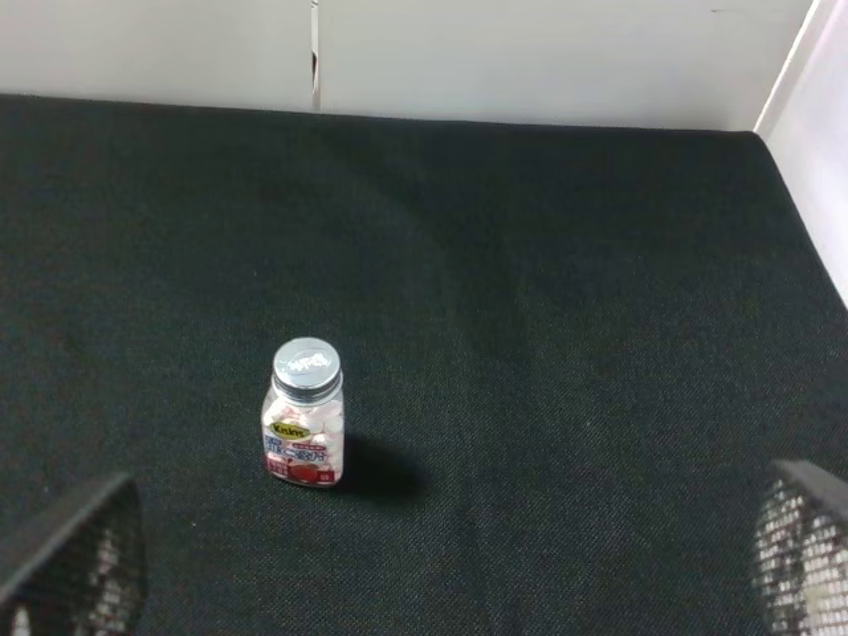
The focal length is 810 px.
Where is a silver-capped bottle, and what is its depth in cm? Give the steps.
Position in the image: (305, 414)
Endpoints: (261, 412), (343, 412)
Size in the image = 343 - 261 = 82 px
True size ≈ 3.9 cm
Depth = focal length × true size / size in the image = 810 × 3.9 / 82 = 38.5 cm
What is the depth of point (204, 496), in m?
0.414
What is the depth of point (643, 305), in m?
0.537
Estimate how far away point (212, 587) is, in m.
0.383
